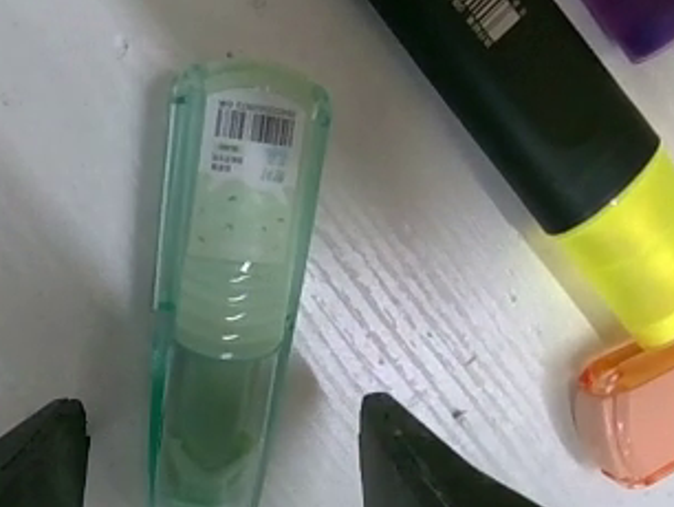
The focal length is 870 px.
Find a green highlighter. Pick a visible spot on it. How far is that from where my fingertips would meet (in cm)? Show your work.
Where the fingertips would meet: at (222, 414), depth ~ 14.9 cm
Green highlighter: at (245, 150), depth ~ 14.4 cm
Forward = object depth - fingertip depth = 14.4 - 14.9 = -0.5 cm
Right of the fingertips ~ 0.4 cm
Down from the fingertips ~ -4.4 cm
Distance = sqrt(forward**2 + right**2 + down**2) = sqrt((-0.5)**2 + 0.4**2 + (-4.4)**2) = 4.4 cm
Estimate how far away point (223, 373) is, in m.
0.15
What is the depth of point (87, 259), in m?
0.15
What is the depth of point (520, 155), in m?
0.15
